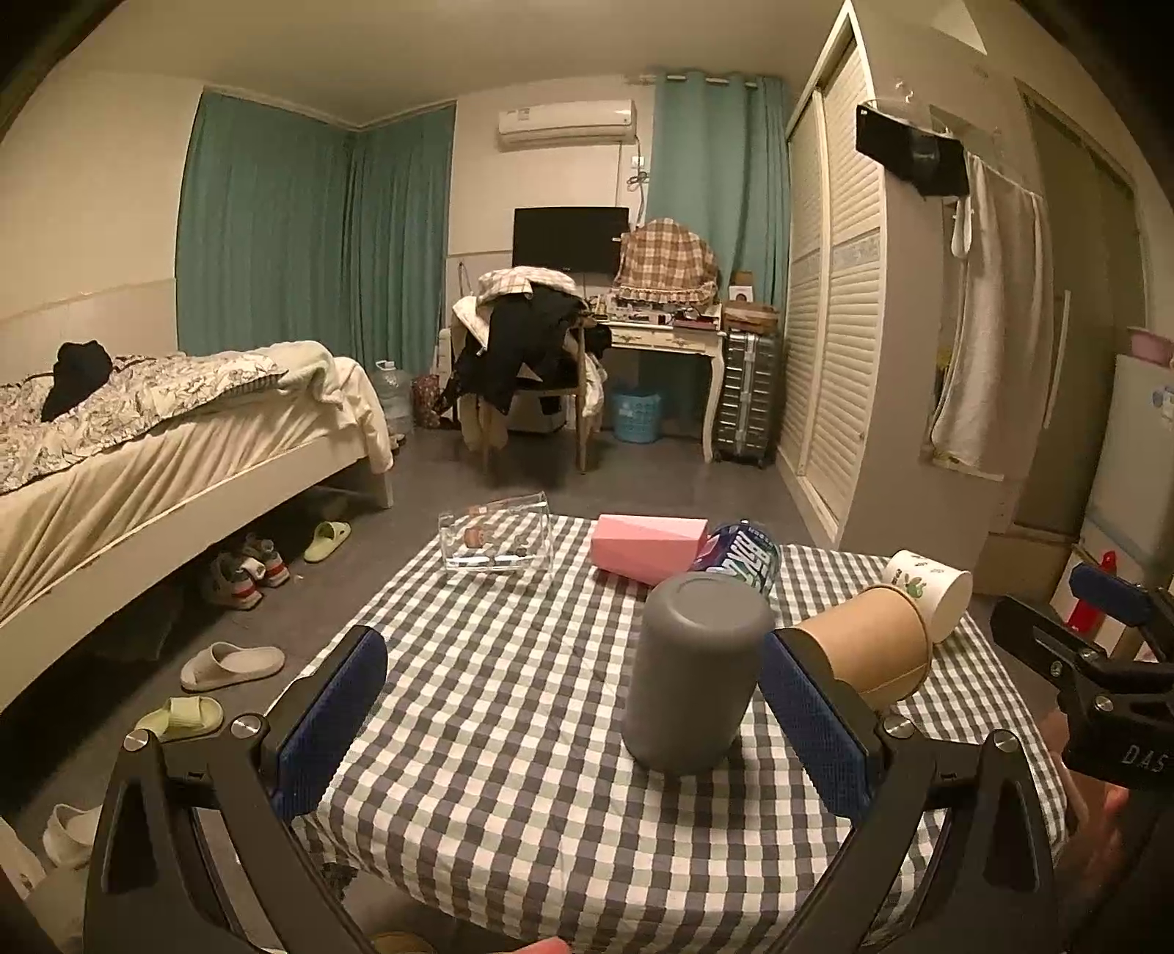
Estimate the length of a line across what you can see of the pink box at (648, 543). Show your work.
True size: about 5.7 cm
Edges: (646, 583), (650, 516)
Size in the image = sqrt((650 - 646)^2 + (583 - 516)^2) = 67 px
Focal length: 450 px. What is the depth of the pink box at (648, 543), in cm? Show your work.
Depth = focal length * true size / size in the image = 450 * 5.7 / 67 = 38.3 cm
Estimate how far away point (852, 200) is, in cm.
117.1
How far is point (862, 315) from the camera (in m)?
1.218
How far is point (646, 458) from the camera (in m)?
2.374
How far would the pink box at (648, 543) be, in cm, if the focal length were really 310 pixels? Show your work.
Depth = focal length * true size / size in the image = 310 * 5.7 / 67 = 26.4 cm
